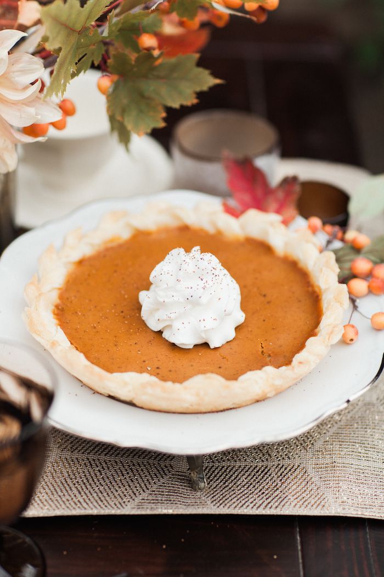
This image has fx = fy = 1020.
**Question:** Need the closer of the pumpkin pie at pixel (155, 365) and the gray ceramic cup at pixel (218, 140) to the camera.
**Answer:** The pumpkin pie

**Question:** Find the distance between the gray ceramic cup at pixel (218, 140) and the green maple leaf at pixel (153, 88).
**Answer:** 236mm

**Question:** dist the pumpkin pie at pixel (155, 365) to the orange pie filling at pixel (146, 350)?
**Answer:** 17mm

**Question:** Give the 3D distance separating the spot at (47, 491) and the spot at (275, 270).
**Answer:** 245mm

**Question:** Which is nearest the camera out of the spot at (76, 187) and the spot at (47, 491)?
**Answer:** The spot at (47, 491)

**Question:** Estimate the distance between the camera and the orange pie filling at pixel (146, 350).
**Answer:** 711mm

